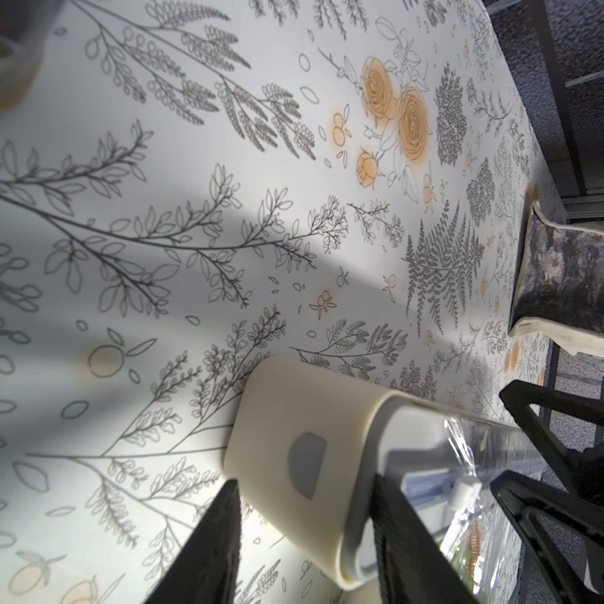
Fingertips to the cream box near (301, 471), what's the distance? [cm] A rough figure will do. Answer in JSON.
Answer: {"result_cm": 1}
